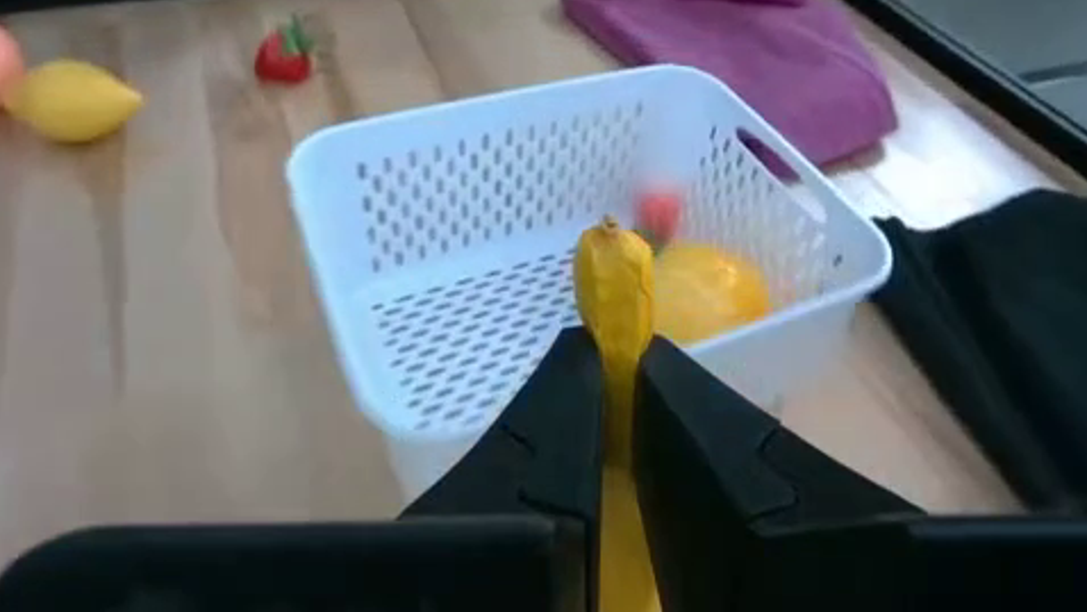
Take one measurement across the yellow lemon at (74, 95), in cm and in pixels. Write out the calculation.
True size ≈ 4.4 cm
Opposite edges: (48, 138), (93, 67)
Apparent size = sqrt((93 - 48)^2 + (138 - 67)^2) = 84 px
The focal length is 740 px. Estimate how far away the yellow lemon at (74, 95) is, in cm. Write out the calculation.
Distance = focal length * true size / apparent size = 740 * 4.4 / 84 = 38.8 cm
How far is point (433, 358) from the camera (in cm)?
31.8
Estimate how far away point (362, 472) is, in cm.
28.1
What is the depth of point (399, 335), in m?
0.325
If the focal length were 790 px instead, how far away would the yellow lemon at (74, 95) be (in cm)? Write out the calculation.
Distance = focal length * true size / apparent size = 790 * 4.4 / 84 = 41.4 cm
